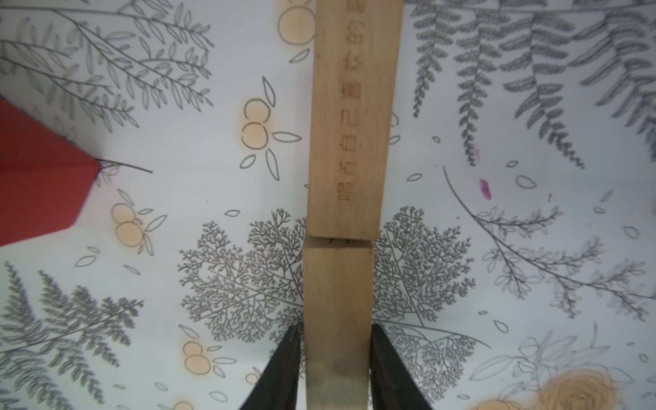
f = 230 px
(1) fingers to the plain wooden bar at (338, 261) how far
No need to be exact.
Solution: About 0.04 metres from the plain wooden bar at (338, 261).
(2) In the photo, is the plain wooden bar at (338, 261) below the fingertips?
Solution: No.
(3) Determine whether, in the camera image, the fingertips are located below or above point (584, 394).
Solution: In the camera image, the fingertips are above point (584, 394).
